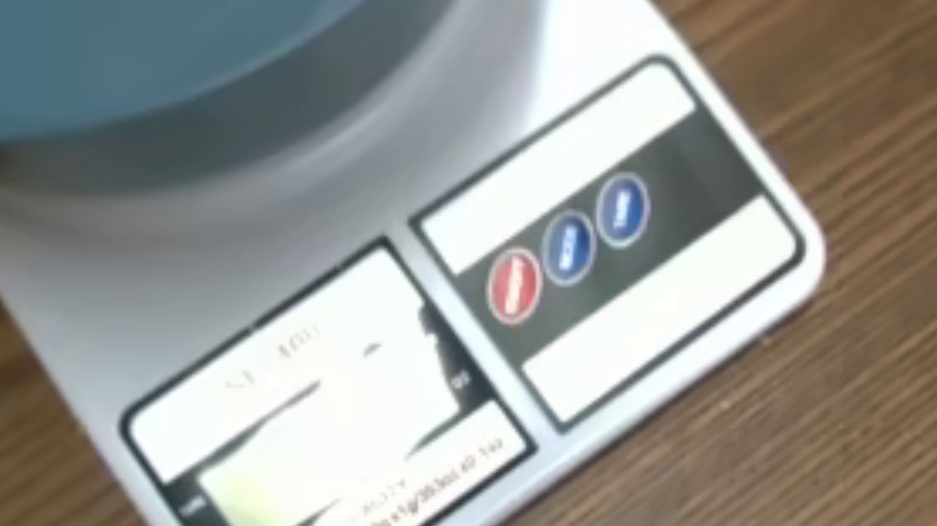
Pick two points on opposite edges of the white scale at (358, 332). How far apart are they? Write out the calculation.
Real size ≈ 15.0 cm
Edge pixels: (96, 436), (678, 39)
Size in pixels = √((678 − 96)² + (436 − 39)²) = 705 px
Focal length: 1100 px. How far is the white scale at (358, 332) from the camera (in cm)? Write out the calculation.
Distance = focal length × real size ÷ size in pixels = 1100 × 15.0 ÷ 705 = 23.4 cm
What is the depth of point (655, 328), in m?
0.233
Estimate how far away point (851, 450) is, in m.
0.242
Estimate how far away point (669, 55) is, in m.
0.241
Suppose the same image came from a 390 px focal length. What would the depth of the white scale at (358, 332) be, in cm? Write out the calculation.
Distance = focal length × real size ÷ size in pixels = 390 × 15.0 ÷ 705 = 8.3 cm
